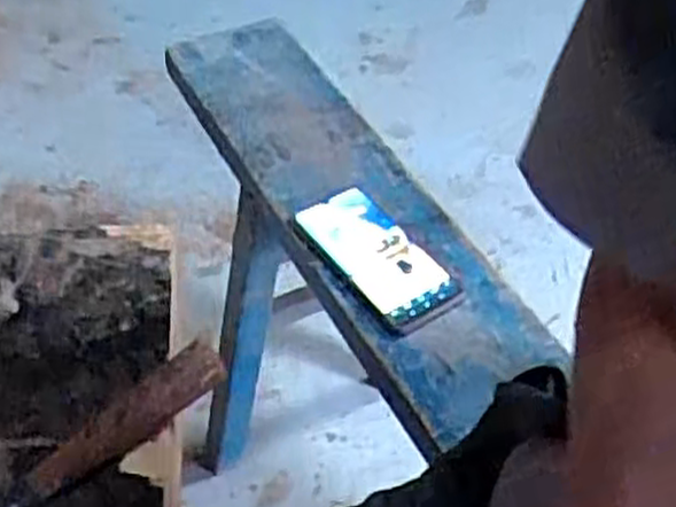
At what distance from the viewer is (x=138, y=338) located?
1.491 feet

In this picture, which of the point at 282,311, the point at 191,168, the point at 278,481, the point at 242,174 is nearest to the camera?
the point at 242,174

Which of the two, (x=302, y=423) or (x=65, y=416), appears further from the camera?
(x=302, y=423)

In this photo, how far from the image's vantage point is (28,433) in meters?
0.419

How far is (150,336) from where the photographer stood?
0.456m

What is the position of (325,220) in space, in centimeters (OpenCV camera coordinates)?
(-1.1, -2.9, 80.8)

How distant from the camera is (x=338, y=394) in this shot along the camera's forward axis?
124.5 cm

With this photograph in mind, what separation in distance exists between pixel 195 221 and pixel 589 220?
1143 millimetres

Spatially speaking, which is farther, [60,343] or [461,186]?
[461,186]

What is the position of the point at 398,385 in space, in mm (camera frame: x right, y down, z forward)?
(47, 103, 705)

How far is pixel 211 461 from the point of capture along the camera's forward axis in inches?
45.18

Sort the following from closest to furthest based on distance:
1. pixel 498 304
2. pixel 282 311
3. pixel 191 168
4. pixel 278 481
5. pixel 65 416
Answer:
pixel 65 416
pixel 498 304
pixel 282 311
pixel 278 481
pixel 191 168

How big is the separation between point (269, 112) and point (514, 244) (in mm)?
642

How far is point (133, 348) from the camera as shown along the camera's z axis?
1.471 feet

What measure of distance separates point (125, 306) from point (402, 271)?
0.340m

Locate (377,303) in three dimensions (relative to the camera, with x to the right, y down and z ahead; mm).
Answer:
(32, 41, 742)

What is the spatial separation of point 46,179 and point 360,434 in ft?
2.325

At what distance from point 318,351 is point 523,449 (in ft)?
2.576

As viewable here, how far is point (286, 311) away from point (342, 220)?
0.279 meters

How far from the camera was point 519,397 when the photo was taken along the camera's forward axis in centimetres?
55.5

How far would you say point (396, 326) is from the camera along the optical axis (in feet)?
2.413

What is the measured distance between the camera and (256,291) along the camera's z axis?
0.961m

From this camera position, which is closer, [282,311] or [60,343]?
[60,343]
